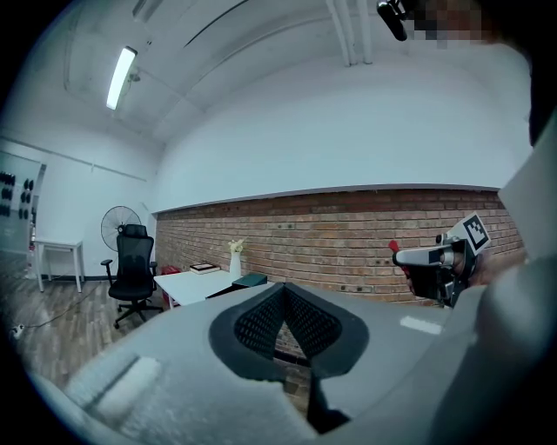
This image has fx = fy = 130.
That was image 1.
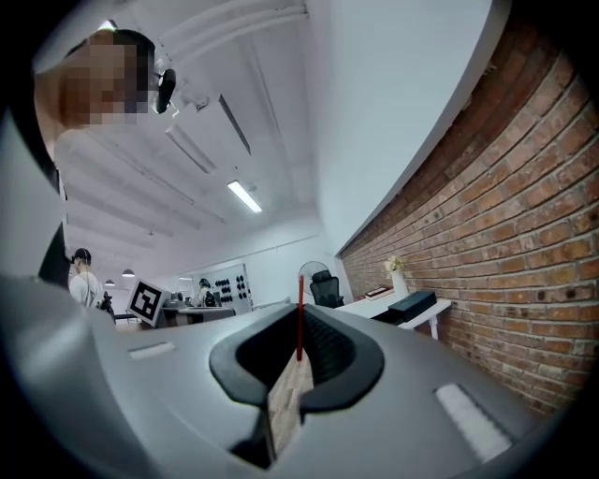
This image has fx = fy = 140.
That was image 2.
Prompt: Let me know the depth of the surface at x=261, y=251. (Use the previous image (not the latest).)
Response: 105.8 centimeters

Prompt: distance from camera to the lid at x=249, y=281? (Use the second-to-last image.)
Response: 81.9 centimeters

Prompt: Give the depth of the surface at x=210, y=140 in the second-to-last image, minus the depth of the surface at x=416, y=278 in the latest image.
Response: 60.6 centimeters

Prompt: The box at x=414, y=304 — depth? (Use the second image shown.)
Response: 56.9 centimeters

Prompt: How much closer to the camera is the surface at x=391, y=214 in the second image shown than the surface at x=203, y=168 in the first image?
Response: 41.6 centimeters

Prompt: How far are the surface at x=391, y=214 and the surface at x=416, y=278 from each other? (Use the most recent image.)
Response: 48.9 centimeters

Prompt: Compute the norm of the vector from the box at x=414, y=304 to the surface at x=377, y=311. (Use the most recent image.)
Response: 34.6 centimeters

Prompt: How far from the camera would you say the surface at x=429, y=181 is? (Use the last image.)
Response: 52.2 centimeters

